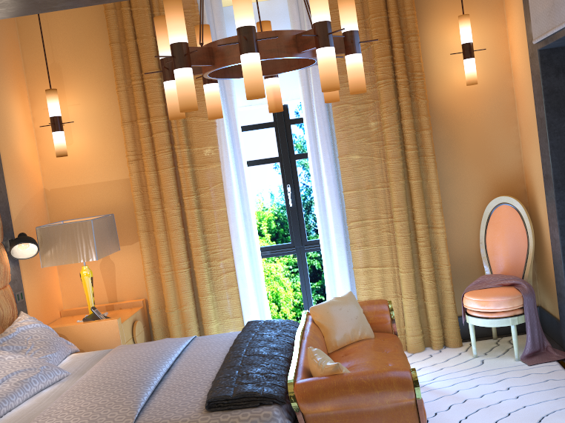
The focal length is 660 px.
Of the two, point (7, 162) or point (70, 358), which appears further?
point (7, 162)

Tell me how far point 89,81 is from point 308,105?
1.80 meters

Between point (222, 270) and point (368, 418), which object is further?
point (222, 270)

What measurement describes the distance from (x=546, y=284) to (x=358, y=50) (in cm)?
274

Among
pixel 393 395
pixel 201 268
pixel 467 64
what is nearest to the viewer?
pixel 393 395

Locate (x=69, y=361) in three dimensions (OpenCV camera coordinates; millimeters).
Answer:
(-1412, 999, 4474)

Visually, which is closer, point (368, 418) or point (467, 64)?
point (368, 418)

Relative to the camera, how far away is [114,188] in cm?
549

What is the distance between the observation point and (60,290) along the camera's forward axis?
5.59m

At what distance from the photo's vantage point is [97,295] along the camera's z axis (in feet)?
18.3

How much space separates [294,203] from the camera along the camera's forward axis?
5.60 m

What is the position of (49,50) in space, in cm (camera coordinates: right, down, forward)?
(-189, -131, 543)

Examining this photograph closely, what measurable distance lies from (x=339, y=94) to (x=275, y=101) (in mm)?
1362

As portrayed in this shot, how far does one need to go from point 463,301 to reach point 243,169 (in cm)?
199

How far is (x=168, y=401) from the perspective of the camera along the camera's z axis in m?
3.33

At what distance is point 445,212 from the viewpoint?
17.3ft

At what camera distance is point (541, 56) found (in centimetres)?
433

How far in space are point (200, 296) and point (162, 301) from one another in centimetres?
34

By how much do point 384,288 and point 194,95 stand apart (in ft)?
8.91

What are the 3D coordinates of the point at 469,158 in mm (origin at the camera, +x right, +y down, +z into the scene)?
(1509, -430, 5218)

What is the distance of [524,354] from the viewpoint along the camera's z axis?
463 centimetres

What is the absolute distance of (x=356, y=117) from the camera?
5114 millimetres

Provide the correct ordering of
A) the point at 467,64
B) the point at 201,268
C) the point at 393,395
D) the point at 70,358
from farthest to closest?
the point at 201,268 → the point at 467,64 → the point at 70,358 → the point at 393,395
